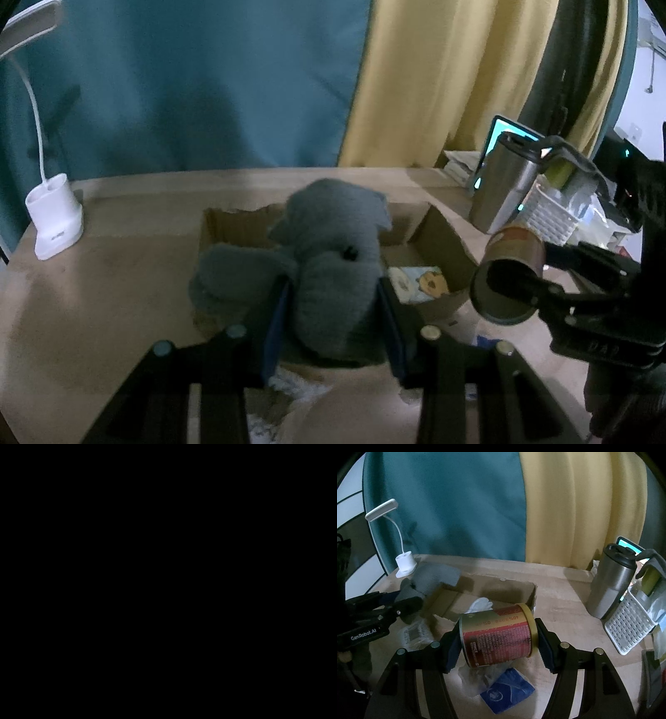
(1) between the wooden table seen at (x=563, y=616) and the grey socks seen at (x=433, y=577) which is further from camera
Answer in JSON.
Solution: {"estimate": "wooden table"}
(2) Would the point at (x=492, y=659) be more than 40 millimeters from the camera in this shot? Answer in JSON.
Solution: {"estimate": true}
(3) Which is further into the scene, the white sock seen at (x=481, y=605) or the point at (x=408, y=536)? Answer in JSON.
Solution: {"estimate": "point at (x=408, y=536)"}
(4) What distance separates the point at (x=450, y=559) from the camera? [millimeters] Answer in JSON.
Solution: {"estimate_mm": 497}
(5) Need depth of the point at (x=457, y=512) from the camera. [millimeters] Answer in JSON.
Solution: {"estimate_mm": 362}
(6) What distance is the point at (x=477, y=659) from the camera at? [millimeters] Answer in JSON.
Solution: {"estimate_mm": 87}
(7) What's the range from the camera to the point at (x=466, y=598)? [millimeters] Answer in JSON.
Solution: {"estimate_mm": 310}
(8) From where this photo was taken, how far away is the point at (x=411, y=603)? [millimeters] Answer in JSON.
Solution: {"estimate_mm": 131}
